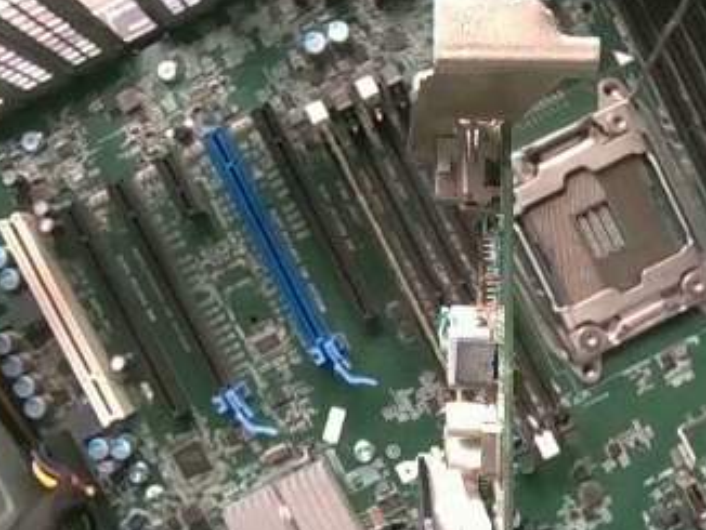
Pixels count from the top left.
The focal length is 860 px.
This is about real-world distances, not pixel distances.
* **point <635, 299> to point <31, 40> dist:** 0.233 metres
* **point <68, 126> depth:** 0.338 metres
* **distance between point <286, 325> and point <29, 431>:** 0.106 metres
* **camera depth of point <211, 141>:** 0.327 metres
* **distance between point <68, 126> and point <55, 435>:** 0.119 metres
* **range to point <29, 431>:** 0.332 metres
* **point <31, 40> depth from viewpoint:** 0.289 metres
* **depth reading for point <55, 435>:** 0.332 metres
